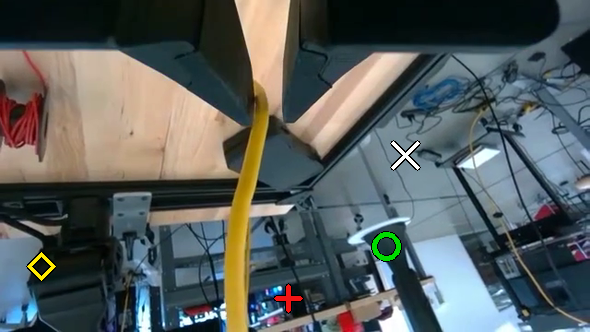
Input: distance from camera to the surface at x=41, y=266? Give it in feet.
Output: 1.1 ft
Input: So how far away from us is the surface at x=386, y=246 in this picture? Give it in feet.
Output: 5.6 ft
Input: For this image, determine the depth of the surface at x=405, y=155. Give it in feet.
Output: 8.3 ft
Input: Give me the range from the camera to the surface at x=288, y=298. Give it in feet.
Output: 8.7 ft
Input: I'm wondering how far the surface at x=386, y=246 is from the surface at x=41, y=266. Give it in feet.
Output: 5.4 ft
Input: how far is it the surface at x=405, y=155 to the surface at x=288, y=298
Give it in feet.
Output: 5.3 ft
